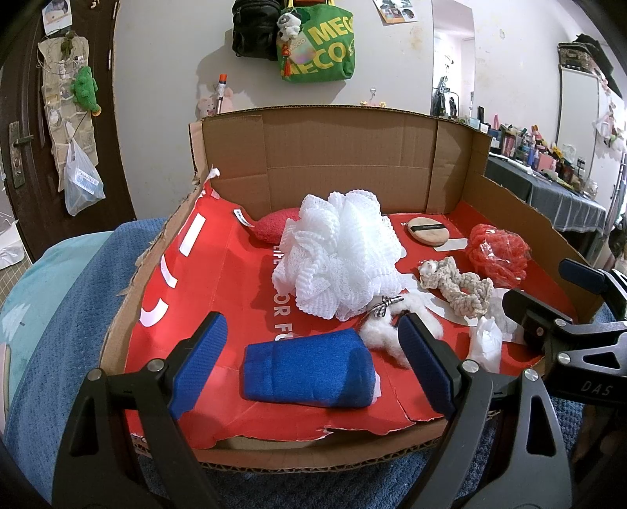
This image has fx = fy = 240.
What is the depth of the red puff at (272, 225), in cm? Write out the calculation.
Physical span ~ 4.4 cm
Edge pixels: (261, 240), (287, 208)
Apparent span = sqrt((287 - 261)**2 + (240 - 208)**2) = 41 px
Distance = focal length * physical span / apparent span = 240 * 4.4 / 41 = 25.8 cm
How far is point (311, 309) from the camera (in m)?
0.141
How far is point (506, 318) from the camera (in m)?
0.146
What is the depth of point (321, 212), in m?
0.156
